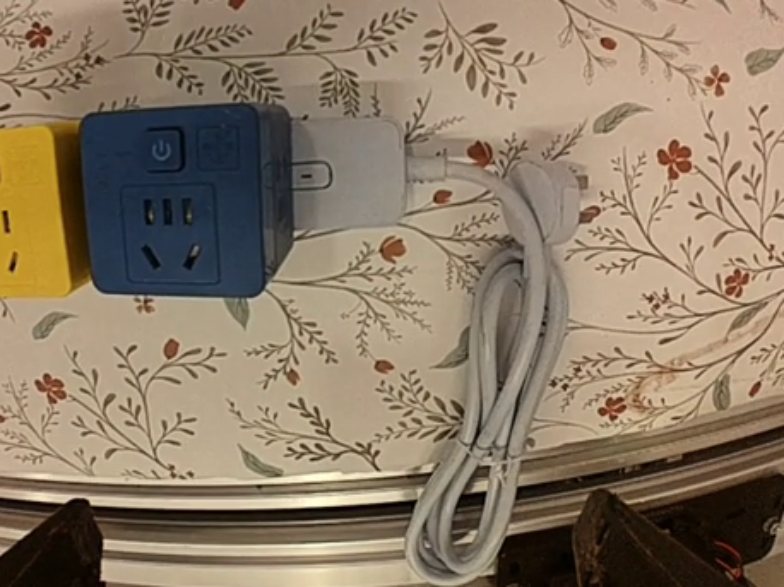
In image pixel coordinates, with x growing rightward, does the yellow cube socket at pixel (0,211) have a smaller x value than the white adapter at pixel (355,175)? yes
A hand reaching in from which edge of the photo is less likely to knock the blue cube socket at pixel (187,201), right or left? right
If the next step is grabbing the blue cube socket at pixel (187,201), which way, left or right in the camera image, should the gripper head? left
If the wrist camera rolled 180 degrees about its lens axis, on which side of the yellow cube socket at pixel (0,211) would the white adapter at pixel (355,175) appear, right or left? left
